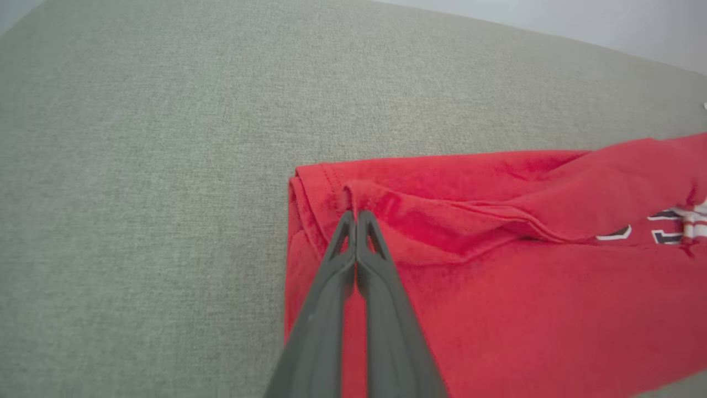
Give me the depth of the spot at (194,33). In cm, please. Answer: Looks like 20.5 centimetres.
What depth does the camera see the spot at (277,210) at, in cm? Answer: Looks like 13.9 centimetres.
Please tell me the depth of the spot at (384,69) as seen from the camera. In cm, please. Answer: Its depth is about 20.8 centimetres.
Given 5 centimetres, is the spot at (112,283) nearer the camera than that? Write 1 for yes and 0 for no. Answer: 0
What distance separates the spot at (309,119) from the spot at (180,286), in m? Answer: They're about 0.114 metres apart.
